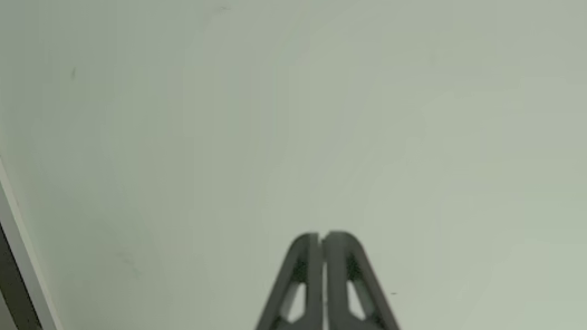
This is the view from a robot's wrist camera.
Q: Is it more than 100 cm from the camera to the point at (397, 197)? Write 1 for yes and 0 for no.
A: 0
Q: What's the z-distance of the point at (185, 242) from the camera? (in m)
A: 0.775
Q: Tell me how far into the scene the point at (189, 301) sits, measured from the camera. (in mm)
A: 832
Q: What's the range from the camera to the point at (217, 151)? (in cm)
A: 70.0
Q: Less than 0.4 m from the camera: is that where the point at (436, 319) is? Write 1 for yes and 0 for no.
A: 0
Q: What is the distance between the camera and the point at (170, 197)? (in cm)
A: 73.9
